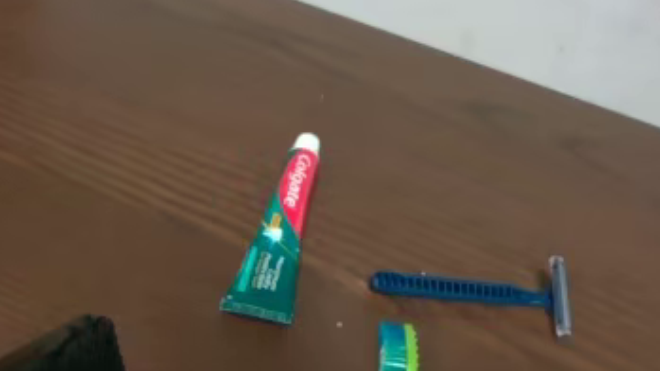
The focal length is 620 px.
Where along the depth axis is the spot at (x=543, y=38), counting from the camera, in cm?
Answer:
56.6
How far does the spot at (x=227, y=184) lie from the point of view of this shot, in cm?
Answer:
38.5
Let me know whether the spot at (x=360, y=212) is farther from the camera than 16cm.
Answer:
yep
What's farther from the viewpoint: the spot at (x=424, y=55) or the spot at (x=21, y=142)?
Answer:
spot at (x=424, y=55)
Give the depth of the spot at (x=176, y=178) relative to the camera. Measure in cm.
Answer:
38.0
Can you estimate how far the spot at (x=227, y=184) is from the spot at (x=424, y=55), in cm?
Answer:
28.7
